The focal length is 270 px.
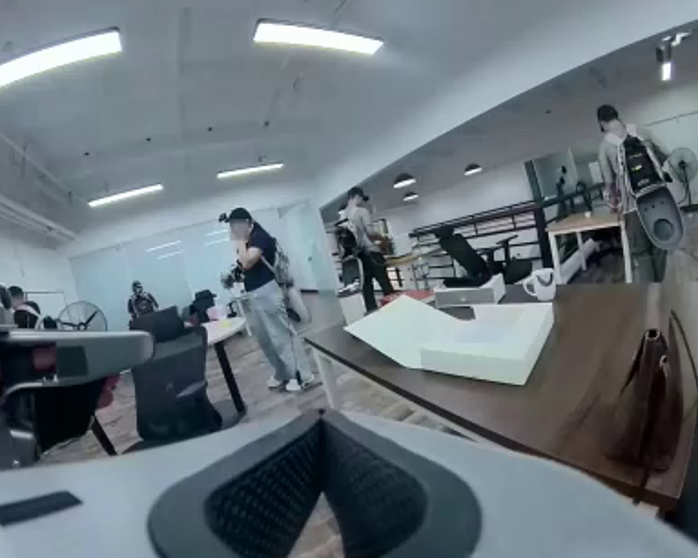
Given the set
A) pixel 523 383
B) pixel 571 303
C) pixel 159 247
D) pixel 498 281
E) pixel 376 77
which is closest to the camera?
pixel 523 383

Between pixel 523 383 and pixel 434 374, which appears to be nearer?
pixel 523 383

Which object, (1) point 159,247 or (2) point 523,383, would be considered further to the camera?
(1) point 159,247

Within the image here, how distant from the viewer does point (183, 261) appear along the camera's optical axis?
4.940m

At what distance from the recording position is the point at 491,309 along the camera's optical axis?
2.634ft

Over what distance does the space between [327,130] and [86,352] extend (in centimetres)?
588.9

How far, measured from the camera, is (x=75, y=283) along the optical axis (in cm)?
382.0

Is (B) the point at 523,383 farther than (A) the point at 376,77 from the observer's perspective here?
No

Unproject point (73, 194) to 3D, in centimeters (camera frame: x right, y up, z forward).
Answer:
(-506.0, 159.2, 353.6)

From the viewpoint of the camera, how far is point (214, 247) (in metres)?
5.208

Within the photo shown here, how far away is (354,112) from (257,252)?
11.747ft

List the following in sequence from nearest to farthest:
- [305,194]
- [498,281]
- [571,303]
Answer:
[571,303] < [498,281] < [305,194]

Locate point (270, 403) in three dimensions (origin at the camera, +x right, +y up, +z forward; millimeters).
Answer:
(-650, -1066, 2150)

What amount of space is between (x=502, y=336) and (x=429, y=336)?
8.49 inches

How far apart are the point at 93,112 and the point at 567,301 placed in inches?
197.90

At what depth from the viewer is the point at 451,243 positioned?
2.808 meters

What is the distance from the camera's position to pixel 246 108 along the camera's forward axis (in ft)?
12.563

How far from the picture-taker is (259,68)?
9.830 ft

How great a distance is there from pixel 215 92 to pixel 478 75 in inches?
135.49

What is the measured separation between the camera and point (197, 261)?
199.45 inches

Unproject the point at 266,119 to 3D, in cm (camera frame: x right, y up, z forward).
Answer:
(-142.4, 286.9, 436.0)

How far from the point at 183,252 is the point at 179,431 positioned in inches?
183.73

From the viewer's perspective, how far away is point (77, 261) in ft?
12.696
